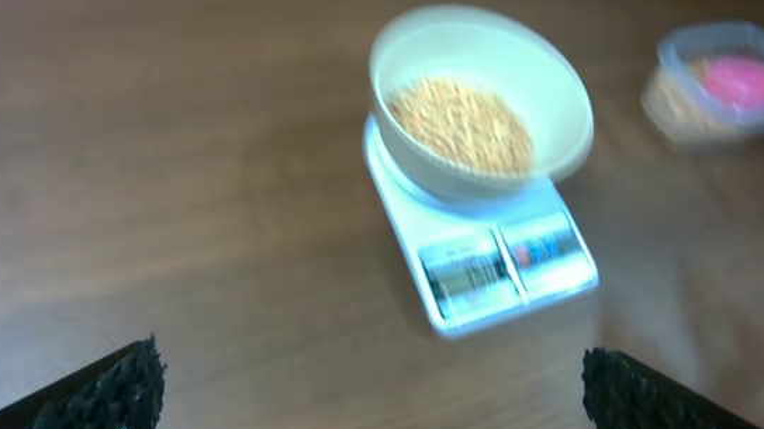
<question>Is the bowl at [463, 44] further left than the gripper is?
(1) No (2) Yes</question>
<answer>1</answer>
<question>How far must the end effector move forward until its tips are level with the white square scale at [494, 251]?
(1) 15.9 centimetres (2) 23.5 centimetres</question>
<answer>2</answer>
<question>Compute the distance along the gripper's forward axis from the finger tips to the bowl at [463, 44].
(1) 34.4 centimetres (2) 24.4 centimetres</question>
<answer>1</answer>
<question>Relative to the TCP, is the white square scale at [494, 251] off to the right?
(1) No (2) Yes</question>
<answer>2</answer>
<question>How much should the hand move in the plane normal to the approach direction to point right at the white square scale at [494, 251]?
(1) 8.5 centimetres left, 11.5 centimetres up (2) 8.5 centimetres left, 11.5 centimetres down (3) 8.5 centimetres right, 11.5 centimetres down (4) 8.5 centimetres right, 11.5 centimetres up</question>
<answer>3</answer>
